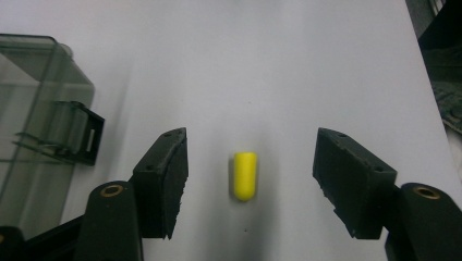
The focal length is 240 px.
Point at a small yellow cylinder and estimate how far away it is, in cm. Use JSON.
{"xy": [245, 175], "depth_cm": 12.5}
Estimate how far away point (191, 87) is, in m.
0.154
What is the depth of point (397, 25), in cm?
18.6
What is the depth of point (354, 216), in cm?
7.3
